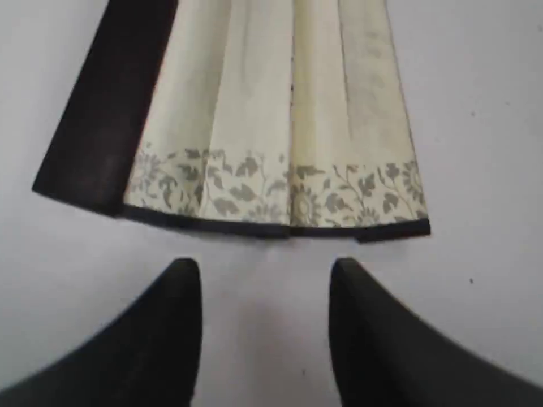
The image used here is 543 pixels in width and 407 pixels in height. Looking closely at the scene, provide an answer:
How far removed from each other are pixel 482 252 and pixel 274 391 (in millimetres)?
105

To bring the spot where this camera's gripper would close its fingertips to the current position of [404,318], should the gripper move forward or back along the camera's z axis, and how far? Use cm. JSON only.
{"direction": "back", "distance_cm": 3.3}

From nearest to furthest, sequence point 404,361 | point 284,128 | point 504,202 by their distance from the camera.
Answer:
point 404,361
point 284,128
point 504,202

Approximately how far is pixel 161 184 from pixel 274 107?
0.170 ft

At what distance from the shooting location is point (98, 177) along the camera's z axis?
18.7 cm

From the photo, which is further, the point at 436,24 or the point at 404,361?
the point at 436,24

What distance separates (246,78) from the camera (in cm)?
19.8

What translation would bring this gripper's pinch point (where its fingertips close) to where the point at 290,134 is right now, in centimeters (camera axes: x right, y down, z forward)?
(0.8, -4.8, 6.3)

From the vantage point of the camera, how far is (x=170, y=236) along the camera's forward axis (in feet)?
0.632

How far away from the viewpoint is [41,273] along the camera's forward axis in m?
0.181

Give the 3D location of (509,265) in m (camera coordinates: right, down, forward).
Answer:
(0.101, 0.026, 0.223)

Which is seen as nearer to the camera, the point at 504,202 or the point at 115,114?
the point at 115,114

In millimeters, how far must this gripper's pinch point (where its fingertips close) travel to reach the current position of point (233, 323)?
78

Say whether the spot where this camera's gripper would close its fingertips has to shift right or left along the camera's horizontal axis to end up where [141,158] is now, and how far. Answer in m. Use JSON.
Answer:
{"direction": "left", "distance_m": 0.048}

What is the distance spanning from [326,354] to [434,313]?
4.9 cm

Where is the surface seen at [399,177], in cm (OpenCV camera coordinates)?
(5.3, -1.1, 21.4)

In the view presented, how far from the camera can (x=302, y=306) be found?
7.99 inches

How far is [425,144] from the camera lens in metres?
0.220

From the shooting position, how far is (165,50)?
19.7 cm

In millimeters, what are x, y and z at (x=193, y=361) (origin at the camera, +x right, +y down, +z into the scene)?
(-17, 34, 111)

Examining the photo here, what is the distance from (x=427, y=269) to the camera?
0.216 m

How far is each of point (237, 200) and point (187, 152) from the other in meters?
0.034

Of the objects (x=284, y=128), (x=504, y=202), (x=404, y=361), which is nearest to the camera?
(x=404, y=361)

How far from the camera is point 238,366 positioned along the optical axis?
19.6cm

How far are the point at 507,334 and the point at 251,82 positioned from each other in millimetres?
149

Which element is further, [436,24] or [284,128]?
[436,24]

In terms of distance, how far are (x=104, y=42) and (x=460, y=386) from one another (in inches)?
6.88
